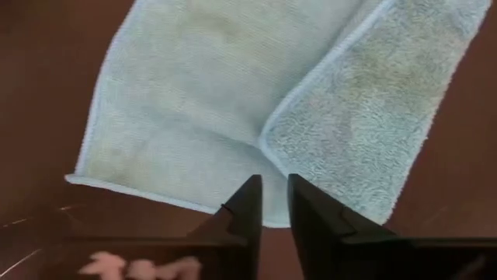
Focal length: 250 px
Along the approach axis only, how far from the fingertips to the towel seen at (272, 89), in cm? 7.0 cm.
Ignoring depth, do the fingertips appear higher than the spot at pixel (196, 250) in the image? Yes.
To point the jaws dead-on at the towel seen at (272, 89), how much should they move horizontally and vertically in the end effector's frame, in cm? 0.4 cm right, 3.0 cm up.
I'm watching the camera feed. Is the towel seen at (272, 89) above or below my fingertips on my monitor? Above.
